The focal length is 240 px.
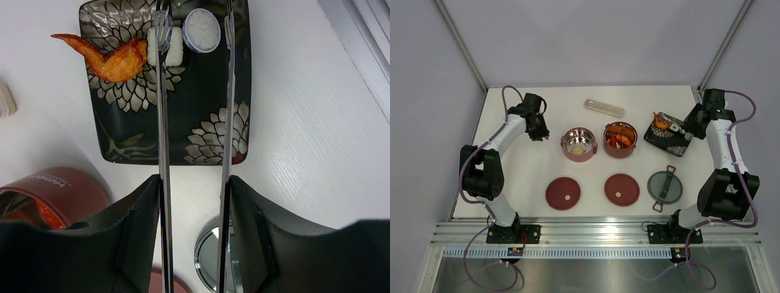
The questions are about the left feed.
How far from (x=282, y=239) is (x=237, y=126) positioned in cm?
22.5

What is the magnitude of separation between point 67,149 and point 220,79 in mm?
247

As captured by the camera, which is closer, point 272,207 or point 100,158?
point 272,207

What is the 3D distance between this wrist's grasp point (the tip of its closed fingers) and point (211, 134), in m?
0.148

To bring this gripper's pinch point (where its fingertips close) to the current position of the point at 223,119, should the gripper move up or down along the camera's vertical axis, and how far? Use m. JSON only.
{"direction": "up", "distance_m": 0.055}

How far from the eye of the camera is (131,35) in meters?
0.270

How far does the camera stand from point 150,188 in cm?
11.9

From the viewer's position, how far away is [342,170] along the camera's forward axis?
0.284 metres

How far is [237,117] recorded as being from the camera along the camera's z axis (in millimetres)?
274

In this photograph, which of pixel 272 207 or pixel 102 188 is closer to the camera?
pixel 272 207

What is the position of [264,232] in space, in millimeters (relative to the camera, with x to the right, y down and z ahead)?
(21, 26, 74)

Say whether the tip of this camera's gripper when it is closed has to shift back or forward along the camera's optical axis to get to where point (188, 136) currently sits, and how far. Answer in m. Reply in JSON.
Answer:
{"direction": "forward", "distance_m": 0.149}

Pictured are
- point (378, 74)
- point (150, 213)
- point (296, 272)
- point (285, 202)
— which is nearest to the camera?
point (296, 272)

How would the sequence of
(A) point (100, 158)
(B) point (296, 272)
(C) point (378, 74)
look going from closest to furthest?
(B) point (296, 272) → (C) point (378, 74) → (A) point (100, 158)

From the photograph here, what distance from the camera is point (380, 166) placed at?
0.898 feet

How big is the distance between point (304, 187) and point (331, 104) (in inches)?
4.08

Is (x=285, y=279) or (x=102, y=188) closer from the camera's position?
(x=285, y=279)

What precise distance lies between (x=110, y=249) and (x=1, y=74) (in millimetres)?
400

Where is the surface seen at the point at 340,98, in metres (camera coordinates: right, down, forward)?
(0.159, -0.056, 0.262)

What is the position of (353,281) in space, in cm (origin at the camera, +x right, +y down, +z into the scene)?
(2.5, 2.1, 3.7)

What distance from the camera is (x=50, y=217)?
356 millimetres

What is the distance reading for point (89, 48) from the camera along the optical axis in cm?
26.9

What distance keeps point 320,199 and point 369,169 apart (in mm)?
66

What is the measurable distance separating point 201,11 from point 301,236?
0.808 ft

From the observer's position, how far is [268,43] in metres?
0.261

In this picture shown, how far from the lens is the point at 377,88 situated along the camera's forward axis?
0.253m

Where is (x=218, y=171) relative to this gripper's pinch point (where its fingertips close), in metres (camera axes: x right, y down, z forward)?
(0.029, 0.010, 0.165)
